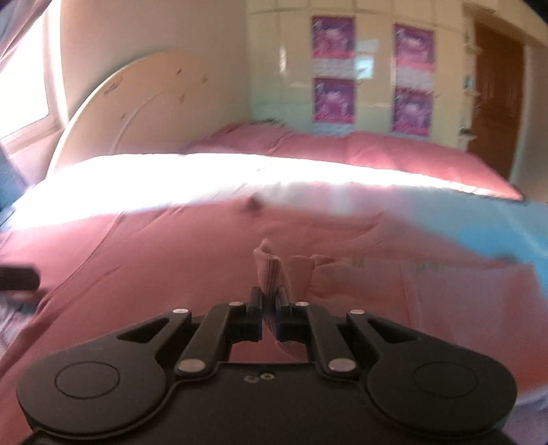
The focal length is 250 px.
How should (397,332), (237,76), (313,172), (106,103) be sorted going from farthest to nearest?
(237,76)
(106,103)
(313,172)
(397,332)

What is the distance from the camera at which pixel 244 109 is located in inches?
81.78

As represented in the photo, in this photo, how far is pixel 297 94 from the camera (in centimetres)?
216.6

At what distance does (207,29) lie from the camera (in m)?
1.279

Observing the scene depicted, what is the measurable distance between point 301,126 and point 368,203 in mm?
2246

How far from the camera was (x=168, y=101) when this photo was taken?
110.9 centimetres

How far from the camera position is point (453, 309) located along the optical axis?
0.572ft

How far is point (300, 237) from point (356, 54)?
2.369 m

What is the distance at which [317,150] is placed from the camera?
1437 mm

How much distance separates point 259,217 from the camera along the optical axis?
33.1 cm

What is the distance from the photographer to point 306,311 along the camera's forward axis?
9.5cm

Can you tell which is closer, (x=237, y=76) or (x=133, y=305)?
(x=133, y=305)

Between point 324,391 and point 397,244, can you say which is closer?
point 324,391

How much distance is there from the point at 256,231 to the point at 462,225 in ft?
0.915

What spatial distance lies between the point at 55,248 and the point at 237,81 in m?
2.042

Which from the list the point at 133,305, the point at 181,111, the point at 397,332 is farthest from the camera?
the point at 181,111

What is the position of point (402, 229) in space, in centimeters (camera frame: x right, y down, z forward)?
(15.4, -0.9, 28.2)

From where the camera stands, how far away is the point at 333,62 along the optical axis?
191.4 centimetres

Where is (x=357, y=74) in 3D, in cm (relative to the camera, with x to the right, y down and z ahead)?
(76.6, -151.0, 193.2)

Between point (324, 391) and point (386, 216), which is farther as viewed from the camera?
point (386, 216)

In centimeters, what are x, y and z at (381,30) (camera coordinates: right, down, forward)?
(96.7, -186.5, 159.3)

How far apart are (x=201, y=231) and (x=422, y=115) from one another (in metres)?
2.593

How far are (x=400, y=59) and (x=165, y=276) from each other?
258.6cm
